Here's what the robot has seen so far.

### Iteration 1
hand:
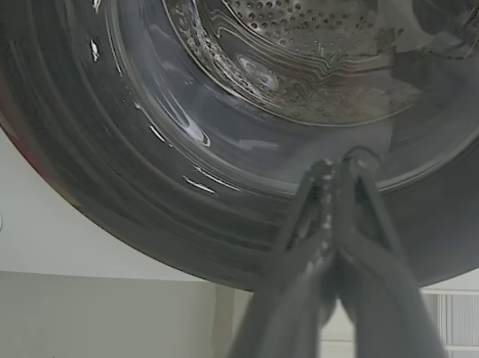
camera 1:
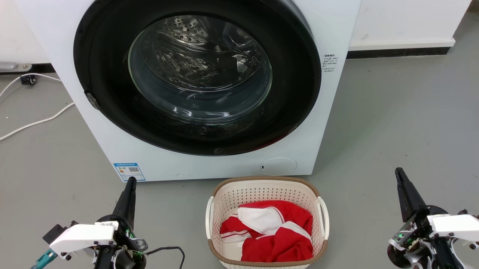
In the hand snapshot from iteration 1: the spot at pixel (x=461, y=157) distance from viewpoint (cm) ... 39.3

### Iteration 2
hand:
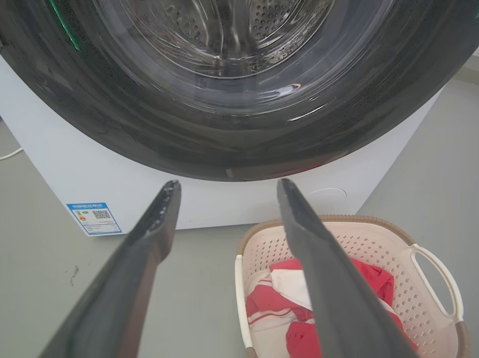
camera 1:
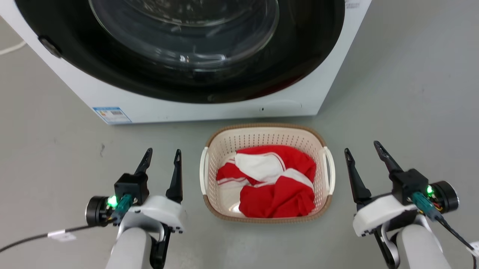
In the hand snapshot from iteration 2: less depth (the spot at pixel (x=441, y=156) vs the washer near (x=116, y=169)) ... washer near (x=116, y=169)
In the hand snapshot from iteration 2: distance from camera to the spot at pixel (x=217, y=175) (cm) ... 37.3
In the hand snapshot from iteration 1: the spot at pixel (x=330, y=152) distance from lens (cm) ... 46.9
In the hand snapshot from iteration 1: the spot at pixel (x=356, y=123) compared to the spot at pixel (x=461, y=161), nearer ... spot at pixel (x=461, y=161)
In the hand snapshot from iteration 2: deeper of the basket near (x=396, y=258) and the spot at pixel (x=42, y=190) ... spot at pixel (x=42, y=190)
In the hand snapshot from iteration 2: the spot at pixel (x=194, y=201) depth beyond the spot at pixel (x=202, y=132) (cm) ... 16.5
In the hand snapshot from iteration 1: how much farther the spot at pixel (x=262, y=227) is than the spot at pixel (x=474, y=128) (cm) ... 9.0
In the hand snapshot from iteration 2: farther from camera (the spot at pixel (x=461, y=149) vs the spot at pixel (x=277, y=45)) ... spot at pixel (x=461, y=149)
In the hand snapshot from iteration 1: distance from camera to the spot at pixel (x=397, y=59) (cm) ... 41.5
